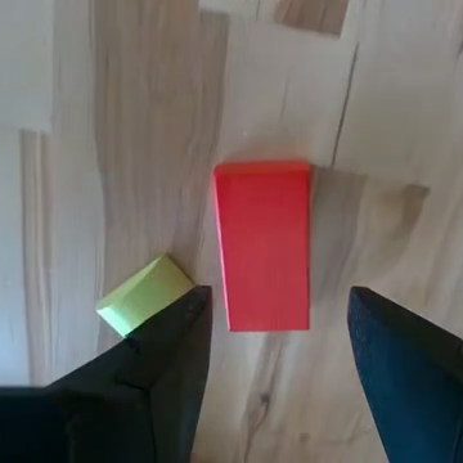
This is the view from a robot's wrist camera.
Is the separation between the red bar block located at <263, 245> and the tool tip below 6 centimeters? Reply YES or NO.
YES
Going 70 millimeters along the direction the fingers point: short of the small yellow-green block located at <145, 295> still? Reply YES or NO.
NO
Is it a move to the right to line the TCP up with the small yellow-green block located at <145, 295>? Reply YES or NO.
NO
